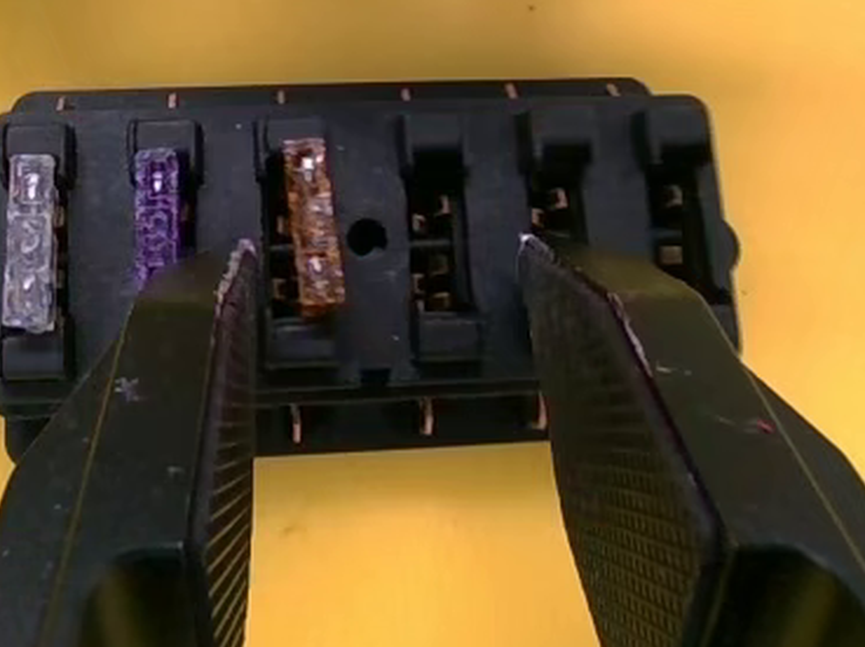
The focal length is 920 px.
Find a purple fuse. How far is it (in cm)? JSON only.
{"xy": [158, 167], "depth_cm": 10.7}
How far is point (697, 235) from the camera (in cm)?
11.2
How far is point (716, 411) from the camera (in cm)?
6.5
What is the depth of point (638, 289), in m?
0.078
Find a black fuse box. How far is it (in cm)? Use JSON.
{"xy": [444, 172], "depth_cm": 11.5}
